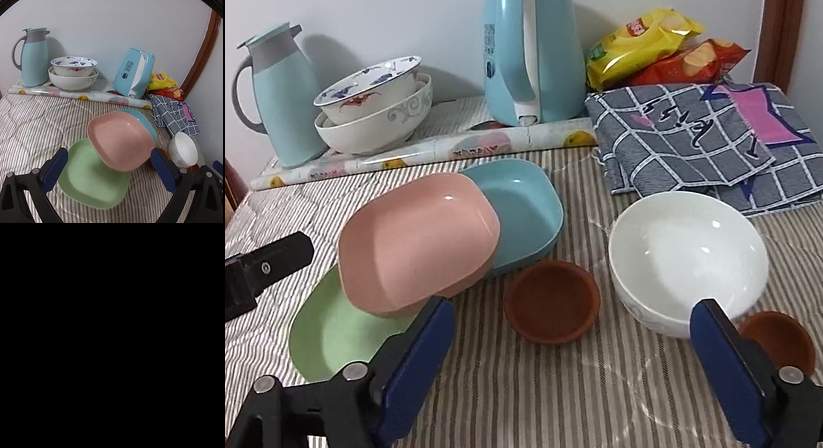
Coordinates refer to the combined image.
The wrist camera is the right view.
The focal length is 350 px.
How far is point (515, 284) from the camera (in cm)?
26.6
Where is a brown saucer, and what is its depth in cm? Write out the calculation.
Position in the image: (552, 302)
Edge pixels: (502, 302), (600, 302)
Span in the image = 600 − 502 = 98 px
Actual span ≈ 7.4 cm
Depth = focal length × actual span / span in the image = 350 × 7.4 / 98 = 26.4 cm
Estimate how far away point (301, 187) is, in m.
0.430
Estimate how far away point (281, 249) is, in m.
0.122
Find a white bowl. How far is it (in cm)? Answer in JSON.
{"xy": [687, 259], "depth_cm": 28.1}
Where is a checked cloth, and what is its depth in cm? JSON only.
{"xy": [707, 140], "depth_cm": 36.9}
